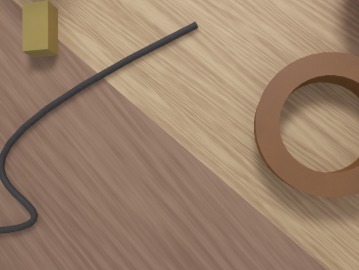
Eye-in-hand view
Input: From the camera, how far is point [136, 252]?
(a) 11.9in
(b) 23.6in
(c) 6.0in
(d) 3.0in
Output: (a) 11.9in
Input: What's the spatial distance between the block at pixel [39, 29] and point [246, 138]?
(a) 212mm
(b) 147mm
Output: (a) 212mm
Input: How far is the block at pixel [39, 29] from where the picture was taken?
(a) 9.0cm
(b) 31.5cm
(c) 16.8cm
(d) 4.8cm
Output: (b) 31.5cm
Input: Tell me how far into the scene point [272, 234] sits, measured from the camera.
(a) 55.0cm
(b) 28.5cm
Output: (b) 28.5cm
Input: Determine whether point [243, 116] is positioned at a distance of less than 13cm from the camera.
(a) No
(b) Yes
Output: (a) No
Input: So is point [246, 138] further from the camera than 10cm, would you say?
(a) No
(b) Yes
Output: (b) Yes
